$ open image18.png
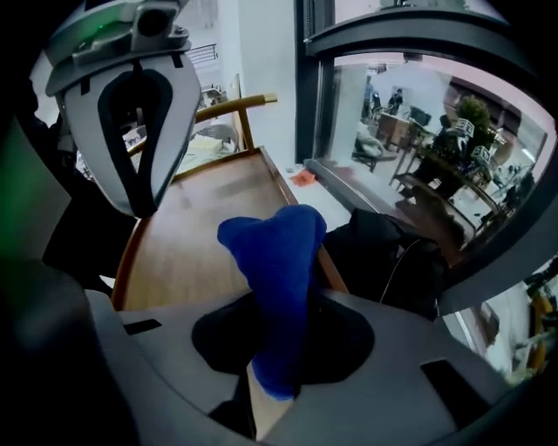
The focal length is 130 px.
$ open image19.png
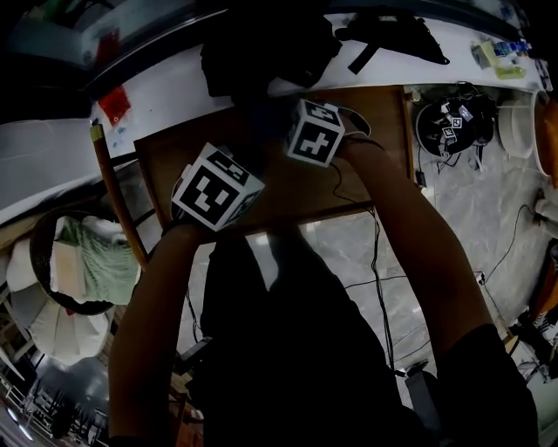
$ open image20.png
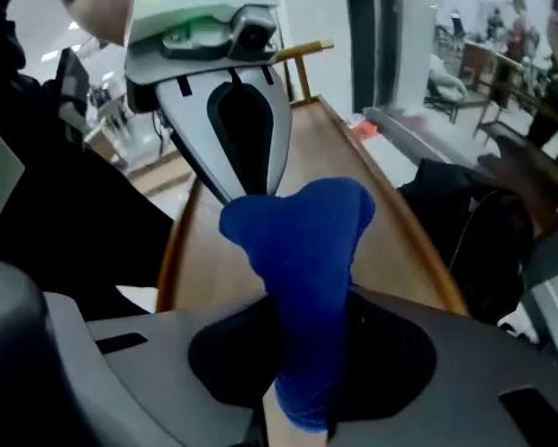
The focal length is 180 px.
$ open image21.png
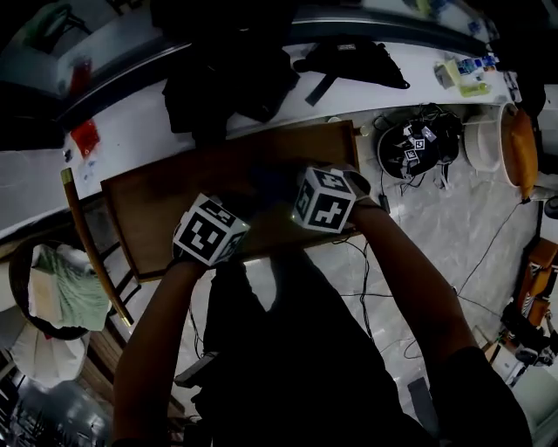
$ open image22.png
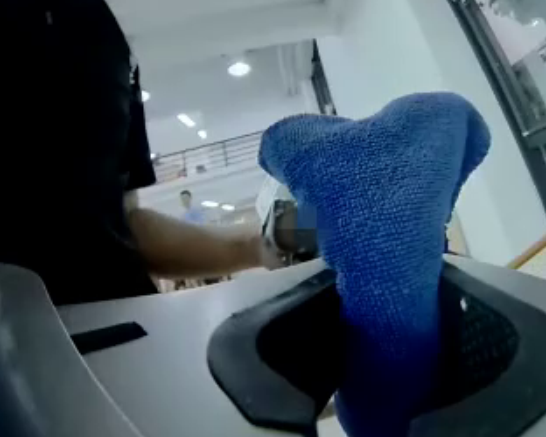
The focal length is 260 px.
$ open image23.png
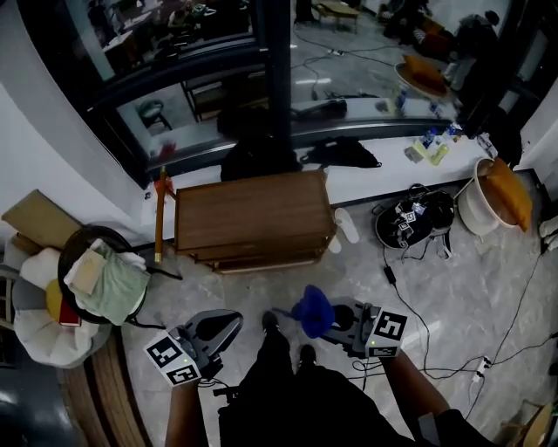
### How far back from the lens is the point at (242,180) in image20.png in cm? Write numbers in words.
Twelve centimetres.

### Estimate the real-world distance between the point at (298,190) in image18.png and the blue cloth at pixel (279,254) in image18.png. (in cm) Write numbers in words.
Sixty-two centimetres.

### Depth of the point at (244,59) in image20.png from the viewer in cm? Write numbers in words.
Ten centimetres.

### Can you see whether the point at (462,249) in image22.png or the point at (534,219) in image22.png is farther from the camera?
The point at (462,249) in image22.png.

